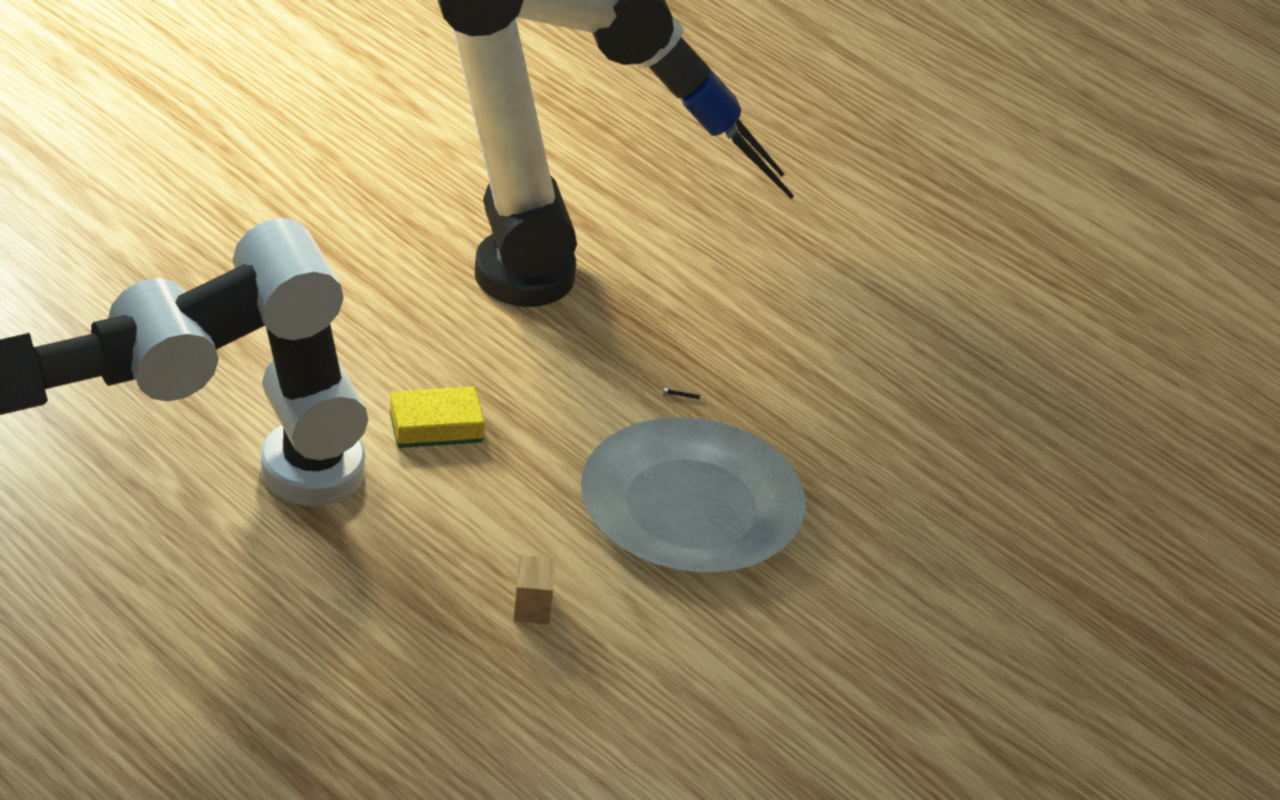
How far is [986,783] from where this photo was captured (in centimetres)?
292.8

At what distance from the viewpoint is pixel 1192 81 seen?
403.8 centimetres

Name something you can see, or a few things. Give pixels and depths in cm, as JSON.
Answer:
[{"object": "block", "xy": [534, 589], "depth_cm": 300.5}, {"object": "sponge", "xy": [436, 417], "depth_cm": 323.6}]

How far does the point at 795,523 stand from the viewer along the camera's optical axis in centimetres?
318.0

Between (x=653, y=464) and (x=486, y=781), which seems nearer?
(x=486, y=781)

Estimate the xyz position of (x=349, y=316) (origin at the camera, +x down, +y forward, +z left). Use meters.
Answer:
(-0.106, 3.415, 0.369)

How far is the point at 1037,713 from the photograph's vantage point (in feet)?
9.895

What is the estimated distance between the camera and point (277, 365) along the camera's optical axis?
304.3cm

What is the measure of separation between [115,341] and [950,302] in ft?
3.892

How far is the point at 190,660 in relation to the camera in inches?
115.85

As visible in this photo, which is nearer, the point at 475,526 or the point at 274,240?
the point at 274,240

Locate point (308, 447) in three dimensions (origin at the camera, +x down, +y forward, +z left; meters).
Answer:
(0.055, 3.086, 0.380)

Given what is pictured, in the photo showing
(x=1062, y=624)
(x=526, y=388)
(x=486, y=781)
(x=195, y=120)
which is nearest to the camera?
(x=486, y=781)

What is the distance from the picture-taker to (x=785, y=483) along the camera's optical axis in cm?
323.6

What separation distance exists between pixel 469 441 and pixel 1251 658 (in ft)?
3.144

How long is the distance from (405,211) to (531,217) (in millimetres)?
277

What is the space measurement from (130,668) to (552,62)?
131.9cm

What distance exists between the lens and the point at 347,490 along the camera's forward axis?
315.0cm
